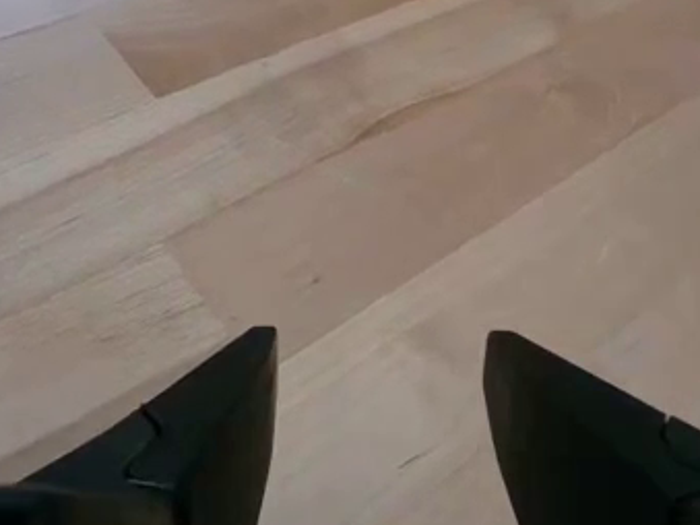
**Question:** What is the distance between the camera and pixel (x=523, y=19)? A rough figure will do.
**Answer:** approximately 26 centimetres

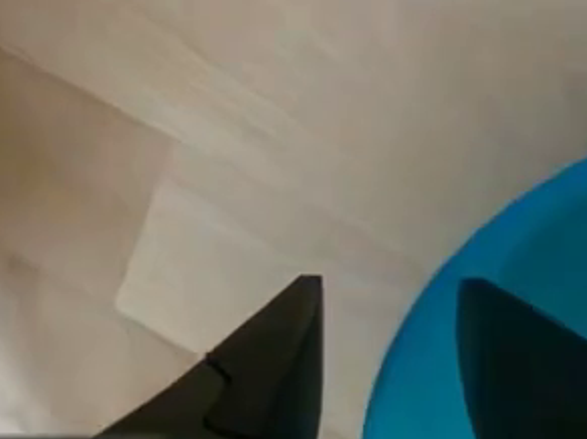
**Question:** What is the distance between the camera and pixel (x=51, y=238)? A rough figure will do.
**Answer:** approximately 17 centimetres

